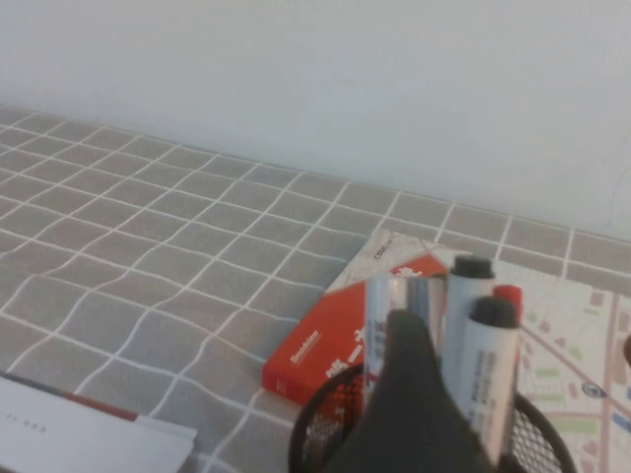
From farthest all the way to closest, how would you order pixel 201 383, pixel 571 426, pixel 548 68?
pixel 548 68 > pixel 201 383 > pixel 571 426

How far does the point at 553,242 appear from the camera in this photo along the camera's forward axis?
0.482 m

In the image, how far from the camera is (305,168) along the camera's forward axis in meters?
0.585

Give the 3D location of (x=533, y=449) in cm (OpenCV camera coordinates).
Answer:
(7.8, 7.1, 20.6)

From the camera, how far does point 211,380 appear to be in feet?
1.146

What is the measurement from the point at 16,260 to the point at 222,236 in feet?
0.502

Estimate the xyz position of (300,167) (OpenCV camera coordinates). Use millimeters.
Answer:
(-7, -75, 586)

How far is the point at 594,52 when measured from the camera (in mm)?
428

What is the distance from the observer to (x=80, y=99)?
65.8 cm

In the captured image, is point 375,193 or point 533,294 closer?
point 533,294

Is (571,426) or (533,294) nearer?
(571,426)

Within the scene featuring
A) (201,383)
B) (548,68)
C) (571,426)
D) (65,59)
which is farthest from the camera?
(65,59)

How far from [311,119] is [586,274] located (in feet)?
0.881

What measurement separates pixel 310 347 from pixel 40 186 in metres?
0.335

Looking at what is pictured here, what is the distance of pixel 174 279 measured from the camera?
17.03 inches

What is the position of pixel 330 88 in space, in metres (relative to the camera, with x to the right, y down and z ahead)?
(0.020, -0.138, 0.528)

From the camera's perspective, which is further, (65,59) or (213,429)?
(65,59)

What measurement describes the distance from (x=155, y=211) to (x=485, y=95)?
0.949 feet

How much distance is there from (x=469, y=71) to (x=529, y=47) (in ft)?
0.154

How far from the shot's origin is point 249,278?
17.11 inches

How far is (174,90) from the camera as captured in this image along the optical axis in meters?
0.600

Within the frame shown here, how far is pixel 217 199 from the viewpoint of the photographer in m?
0.533

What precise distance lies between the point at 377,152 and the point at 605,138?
0.607 feet
